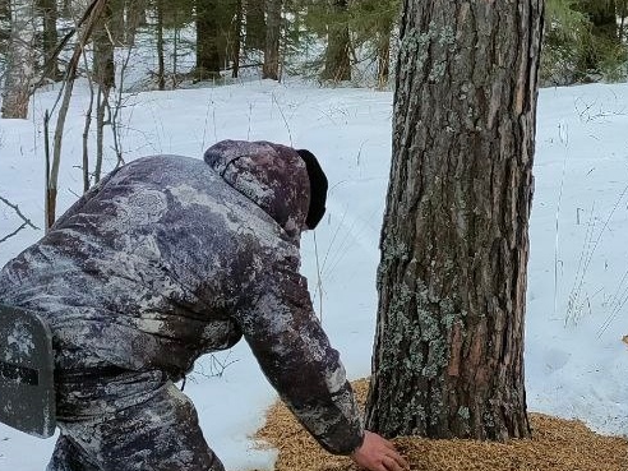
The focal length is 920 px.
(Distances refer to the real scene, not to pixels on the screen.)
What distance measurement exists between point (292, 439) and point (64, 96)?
1883mm

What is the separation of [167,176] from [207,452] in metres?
0.67

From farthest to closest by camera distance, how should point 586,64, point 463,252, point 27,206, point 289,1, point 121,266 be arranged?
point 289,1 → point 586,64 → point 27,206 → point 463,252 → point 121,266

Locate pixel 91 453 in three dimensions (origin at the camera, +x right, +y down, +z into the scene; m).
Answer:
(-0.51, 0.52, 2.28)

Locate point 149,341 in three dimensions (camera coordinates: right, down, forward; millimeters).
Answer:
(-366, 245, 2209)

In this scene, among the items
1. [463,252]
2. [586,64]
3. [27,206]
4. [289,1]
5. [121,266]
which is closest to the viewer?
[121,266]

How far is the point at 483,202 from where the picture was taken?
9.50 ft

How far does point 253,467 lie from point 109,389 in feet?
4.05

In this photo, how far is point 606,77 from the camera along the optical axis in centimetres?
1151

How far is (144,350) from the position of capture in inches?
86.8

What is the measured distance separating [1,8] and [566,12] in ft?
24.3

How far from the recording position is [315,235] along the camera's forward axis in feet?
21.3

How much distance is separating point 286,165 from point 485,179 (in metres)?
0.81

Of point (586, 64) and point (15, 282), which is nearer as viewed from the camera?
point (15, 282)

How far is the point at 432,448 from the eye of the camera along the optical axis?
2.85m

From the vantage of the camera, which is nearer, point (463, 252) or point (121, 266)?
point (121, 266)

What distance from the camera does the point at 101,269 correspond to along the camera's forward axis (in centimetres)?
218

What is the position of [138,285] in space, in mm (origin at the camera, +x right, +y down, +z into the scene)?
(-385, 114, 2178)

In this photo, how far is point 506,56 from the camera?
2.85 metres

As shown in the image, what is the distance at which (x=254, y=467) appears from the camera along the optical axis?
3299mm

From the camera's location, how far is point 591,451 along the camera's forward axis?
10.3 feet

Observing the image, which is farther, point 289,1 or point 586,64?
point 289,1

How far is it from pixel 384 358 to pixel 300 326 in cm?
90
